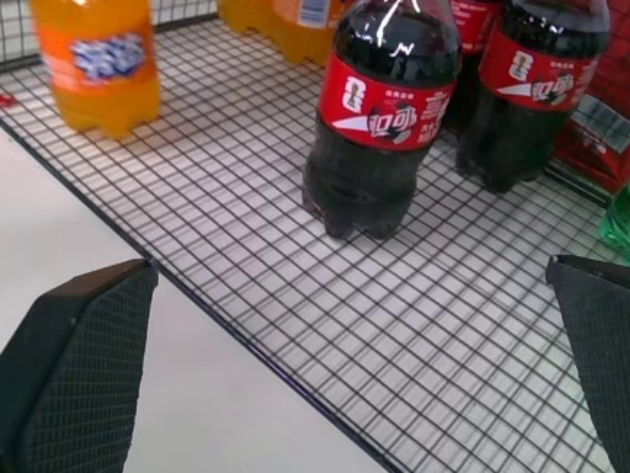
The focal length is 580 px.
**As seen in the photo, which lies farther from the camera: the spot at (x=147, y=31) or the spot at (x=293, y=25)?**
spot at (x=293, y=25)

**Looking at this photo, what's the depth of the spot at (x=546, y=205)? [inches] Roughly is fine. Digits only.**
15

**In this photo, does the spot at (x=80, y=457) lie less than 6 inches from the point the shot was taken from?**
Yes

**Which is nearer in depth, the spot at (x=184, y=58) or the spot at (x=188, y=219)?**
spot at (x=188, y=219)

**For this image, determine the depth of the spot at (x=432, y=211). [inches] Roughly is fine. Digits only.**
14

